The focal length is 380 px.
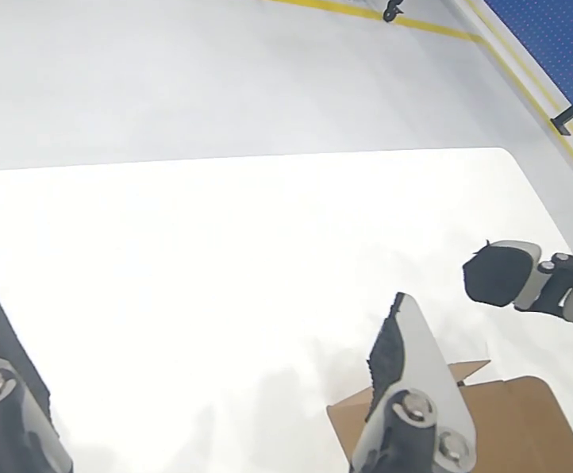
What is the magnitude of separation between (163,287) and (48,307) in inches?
3.69

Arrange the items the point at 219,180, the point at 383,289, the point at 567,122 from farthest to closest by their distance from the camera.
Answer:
1. the point at 567,122
2. the point at 383,289
3. the point at 219,180

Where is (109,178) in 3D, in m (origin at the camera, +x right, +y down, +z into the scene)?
(-0.161, -0.056, 0.333)

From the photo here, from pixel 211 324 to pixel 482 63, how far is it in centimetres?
319.9

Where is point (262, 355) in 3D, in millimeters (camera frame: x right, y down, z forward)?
(-20, 105, 330)

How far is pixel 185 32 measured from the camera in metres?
1.564

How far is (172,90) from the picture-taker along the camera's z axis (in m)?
1.359

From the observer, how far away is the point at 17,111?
1.004 metres

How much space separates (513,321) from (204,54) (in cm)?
144.5

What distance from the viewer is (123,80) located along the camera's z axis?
4.159 feet

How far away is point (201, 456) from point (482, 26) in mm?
3882

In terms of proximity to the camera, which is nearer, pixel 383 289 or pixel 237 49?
pixel 383 289

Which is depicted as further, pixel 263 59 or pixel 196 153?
pixel 263 59

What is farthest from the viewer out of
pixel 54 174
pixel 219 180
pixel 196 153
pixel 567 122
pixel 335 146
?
pixel 567 122

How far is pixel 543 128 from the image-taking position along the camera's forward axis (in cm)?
286.8

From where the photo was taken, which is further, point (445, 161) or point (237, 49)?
point (237, 49)

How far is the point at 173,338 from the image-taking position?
11.50 inches

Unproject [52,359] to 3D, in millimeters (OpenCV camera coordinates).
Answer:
(-162, 85, 233)

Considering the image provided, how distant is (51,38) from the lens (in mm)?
1210

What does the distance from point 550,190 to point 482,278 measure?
8.174ft

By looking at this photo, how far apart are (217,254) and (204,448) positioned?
170mm

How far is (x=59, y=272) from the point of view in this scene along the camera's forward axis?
0.266 metres

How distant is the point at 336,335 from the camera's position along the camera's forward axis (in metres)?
0.387
